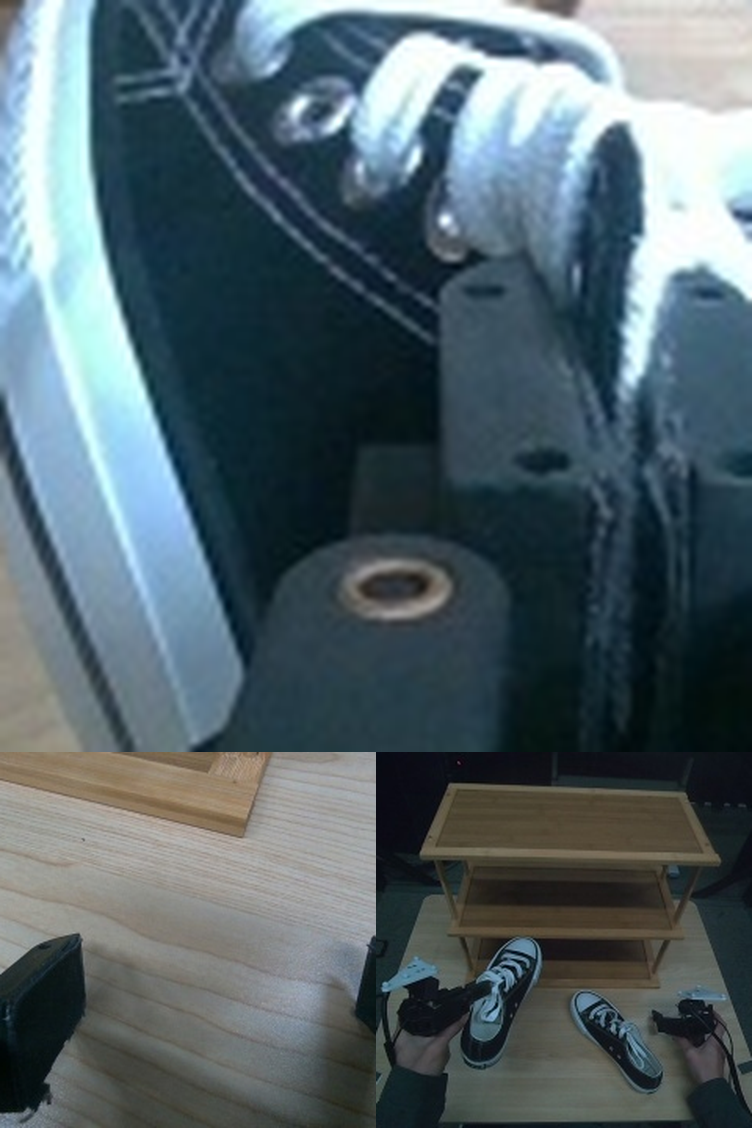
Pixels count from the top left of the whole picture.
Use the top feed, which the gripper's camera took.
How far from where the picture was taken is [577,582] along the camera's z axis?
0.08 metres

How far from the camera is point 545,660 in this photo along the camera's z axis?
0.266ft

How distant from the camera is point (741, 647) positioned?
0.267ft

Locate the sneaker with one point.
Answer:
(212, 201)

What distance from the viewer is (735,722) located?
8.3cm

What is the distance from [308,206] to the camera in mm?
143

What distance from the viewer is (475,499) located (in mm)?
80

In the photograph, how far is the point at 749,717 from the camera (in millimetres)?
82
